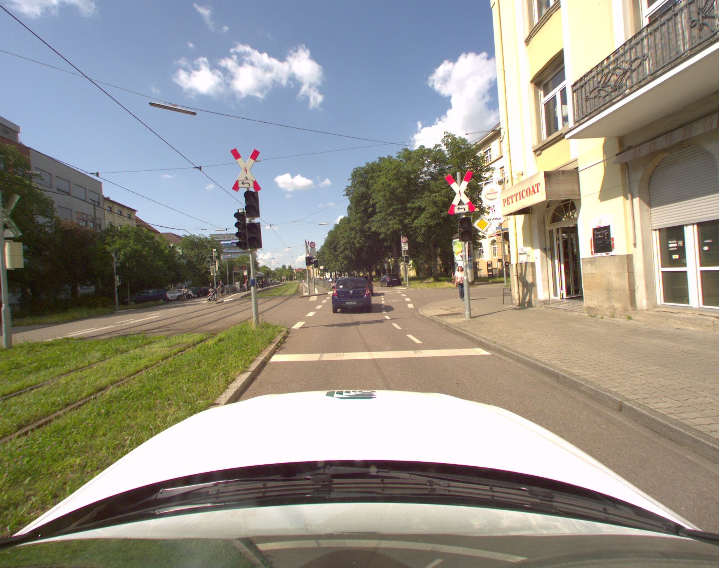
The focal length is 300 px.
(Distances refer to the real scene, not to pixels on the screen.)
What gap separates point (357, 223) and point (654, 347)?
36.0 m

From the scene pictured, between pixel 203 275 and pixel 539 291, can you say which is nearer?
pixel 539 291

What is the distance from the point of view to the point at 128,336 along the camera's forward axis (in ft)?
28.6

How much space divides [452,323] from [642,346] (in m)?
4.29

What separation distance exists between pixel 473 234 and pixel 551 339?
2512 cm

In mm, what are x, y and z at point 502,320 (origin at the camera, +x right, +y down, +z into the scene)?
(3932, 980, 8688)

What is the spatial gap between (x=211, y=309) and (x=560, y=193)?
1755cm

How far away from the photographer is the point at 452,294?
1962cm

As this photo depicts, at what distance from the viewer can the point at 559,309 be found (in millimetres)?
9235

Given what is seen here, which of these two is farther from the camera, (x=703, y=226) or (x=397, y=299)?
(x=397, y=299)

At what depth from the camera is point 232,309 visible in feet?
55.5

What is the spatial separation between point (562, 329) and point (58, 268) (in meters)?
34.5

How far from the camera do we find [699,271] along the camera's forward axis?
20.3 feet

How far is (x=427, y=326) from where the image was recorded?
928 cm

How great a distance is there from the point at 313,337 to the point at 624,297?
7374mm

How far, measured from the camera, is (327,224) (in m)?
37.6

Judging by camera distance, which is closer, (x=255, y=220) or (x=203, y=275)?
(x=255, y=220)

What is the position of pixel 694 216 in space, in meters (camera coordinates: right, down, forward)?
(6.38, -1.28, 6.08)

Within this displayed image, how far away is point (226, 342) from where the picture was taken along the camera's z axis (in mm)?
6949

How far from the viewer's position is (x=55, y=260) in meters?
24.6

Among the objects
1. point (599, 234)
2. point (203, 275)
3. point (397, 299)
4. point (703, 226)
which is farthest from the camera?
point (203, 275)

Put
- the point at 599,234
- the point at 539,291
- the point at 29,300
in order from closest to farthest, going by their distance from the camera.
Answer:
the point at 599,234 → the point at 539,291 → the point at 29,300

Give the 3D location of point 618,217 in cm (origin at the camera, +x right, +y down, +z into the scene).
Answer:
(595, -152, 726)
